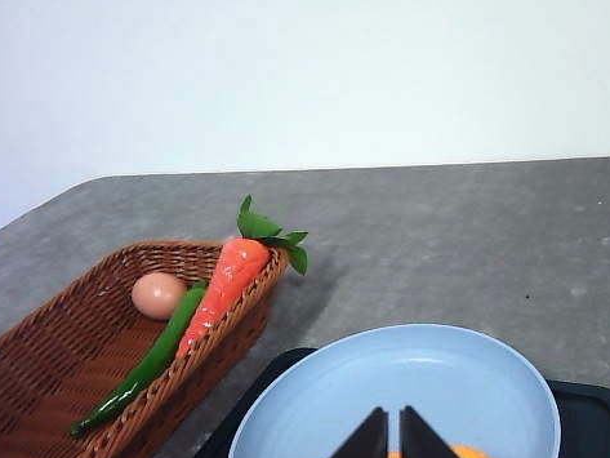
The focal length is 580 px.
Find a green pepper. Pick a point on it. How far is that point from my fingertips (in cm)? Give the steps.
Where the fingertips would meet: pixel (395, 424), depth ≈ 12.3 cm
Green pepper: pixel (157, 358), depth ≈ 44.6 cm
Forward = object depth − fingertip depth = 44.6 − 12.3 = 32.3 cm
Right of the fingertips ≈ -17.9 cm
Down from the fingertips ≈ 2.7 cm
Distance = √(forward² + right² + down²) = √(32.3² + (-17.9)² + 2.7²) = 37.0 cm
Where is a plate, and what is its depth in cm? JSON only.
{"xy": [479, 392], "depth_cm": 38.1}
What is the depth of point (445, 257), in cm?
56.2
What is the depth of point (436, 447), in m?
0.099
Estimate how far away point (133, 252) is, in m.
0.562
